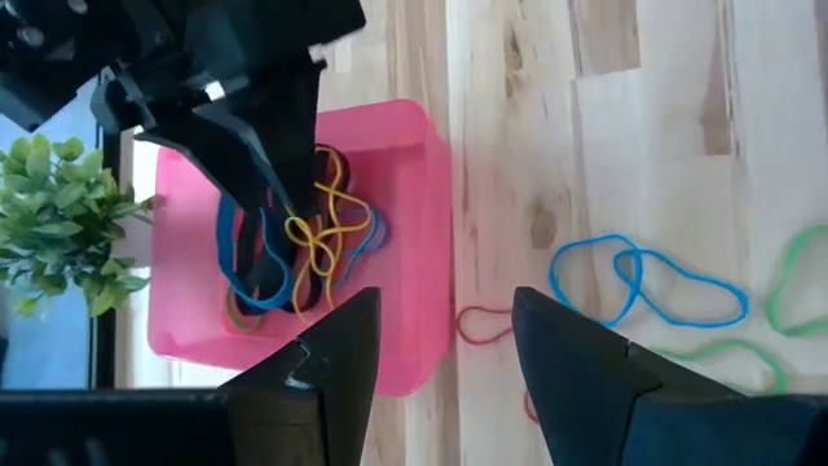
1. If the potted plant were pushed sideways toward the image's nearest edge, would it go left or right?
left
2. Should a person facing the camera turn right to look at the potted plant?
yes
